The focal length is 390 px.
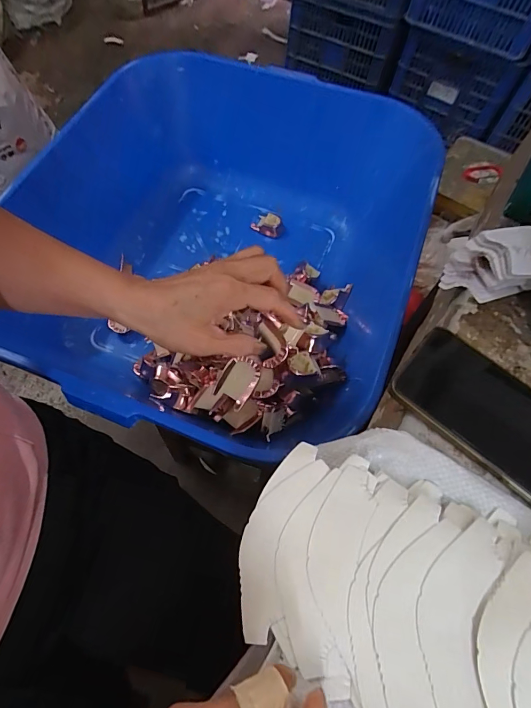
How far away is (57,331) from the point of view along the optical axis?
1.789 feet

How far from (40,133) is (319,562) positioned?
4.629 feet

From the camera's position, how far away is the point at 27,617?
0.911ft

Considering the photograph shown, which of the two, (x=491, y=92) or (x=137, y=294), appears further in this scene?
(x=491, y=92)

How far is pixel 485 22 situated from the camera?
1.504 m

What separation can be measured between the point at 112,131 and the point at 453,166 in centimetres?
86.7

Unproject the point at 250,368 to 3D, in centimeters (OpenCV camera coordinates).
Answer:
(-1.8, 1.7, 41.7)

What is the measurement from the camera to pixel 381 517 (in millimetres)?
247

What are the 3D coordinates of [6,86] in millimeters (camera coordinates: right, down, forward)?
(-699, -713, 1048)

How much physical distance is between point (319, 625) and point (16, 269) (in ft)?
1.047

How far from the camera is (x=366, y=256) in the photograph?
663 mm

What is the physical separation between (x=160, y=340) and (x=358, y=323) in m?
0.361

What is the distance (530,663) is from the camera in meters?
0.204

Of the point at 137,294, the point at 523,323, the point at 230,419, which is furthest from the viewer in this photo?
the point at 230,419

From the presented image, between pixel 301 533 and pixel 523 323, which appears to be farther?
pixel 523 323

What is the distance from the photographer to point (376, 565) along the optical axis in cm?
23.2

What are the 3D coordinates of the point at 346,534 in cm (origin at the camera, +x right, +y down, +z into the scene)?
(5.1, 11.6, 24.3)

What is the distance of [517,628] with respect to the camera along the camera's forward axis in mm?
214

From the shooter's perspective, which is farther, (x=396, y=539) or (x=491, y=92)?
(x=491, y=92)

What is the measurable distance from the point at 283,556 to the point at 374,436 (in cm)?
10.8

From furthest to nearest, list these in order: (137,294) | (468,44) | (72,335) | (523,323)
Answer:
(468,44)
(72,335)
(523,323)
(137,294)

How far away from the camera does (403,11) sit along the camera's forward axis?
153.7 cm

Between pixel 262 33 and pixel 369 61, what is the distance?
0.549m
